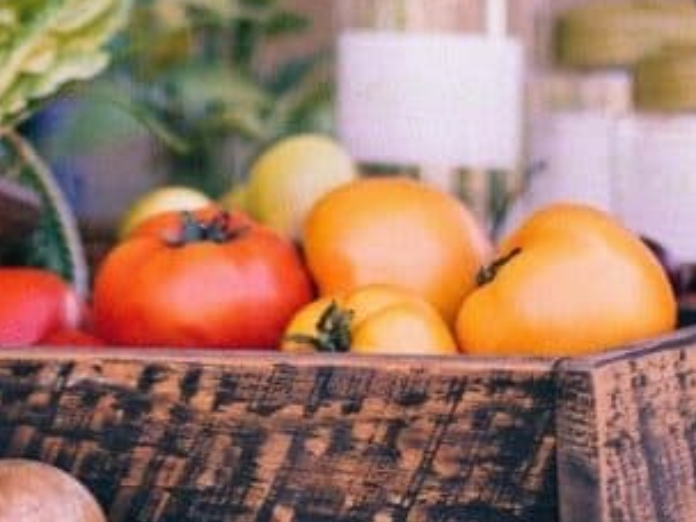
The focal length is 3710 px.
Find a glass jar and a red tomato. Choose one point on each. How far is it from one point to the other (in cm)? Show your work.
Glass jar: pixel (440, 35), depth ≈ 155.1 cm
Red tomato: pixel (200, 285), depth ≈ 131.0 cm
Offset in the image plane ≈ 14.8 cm
Depth offset = 155.1 - 131.0 = 24.1 cm
Distance = √(offset in the image plane² + depth offset²) = √(14.8² + 24.1²) = 28.3 cm
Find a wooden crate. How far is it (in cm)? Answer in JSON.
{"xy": [186, 484], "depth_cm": 123.5}
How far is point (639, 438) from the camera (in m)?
1.200
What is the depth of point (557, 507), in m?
1.191
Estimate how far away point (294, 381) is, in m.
1.220
